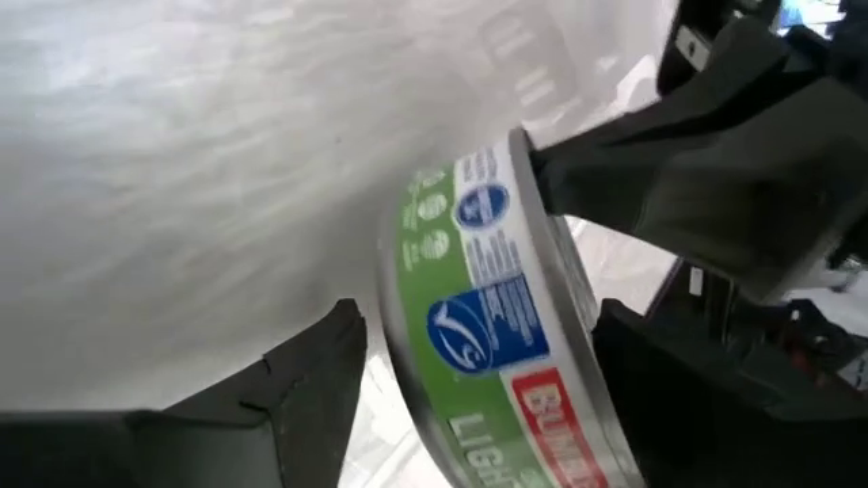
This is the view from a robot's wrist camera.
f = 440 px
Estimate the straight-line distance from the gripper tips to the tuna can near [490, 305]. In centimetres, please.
2.7 centimetres from the fingertips.
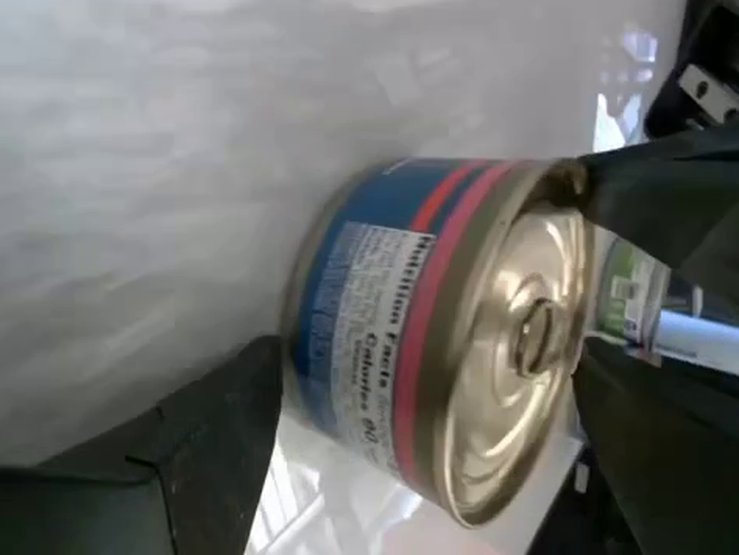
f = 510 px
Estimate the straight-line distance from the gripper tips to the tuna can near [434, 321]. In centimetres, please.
2.3 centimetres from the fingertips.
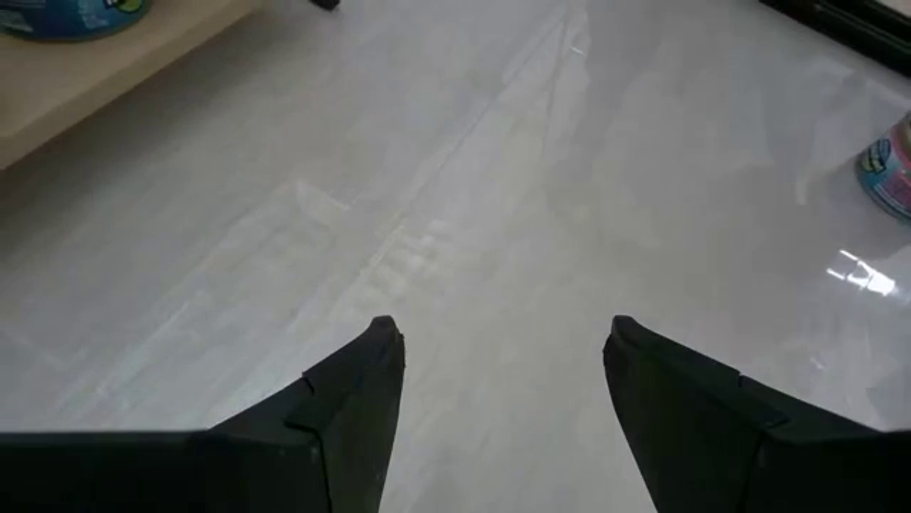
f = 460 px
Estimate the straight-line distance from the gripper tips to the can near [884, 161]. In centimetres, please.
39.5 centimetres from the fingertips.
